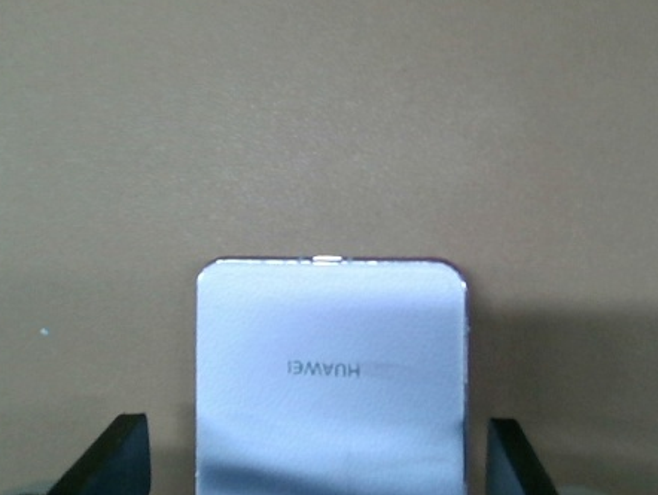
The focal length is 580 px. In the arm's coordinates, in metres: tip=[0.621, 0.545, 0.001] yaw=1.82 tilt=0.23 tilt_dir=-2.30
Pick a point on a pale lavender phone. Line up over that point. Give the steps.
Pale lavender phone: at (329, 415)
Spot straight below the gripper: (324, 432)
Error right in the picture ~ 0.003 m
Error up in the picture ~ 0.008 m
Picture right, in the arm's axes = (cos(yaw), sin(yaw)) = (cos(1.82), sin(1.82)) = (-0.247, 0.969)
Picture up, in the arm's axes = (-sin(yaw), cos(yaw)) = (-0.969, -0.247)
Move = error right * picture right + error up * picture up = 0.003 * (-0.247, 0.969) + 0.008 * (-0.969, -0.247) = (-0.008, 0.001) m
New position = tip + move = (0.621, 0.545) + (-0.008, 0.001) = (0.613, 0.546) m
Distance to move = sqrt((-0.008)**2 + 0.001**2) = 0.008 m
Lined up before the move (within 0.02 m)? 0.008 < 0.02, so yes
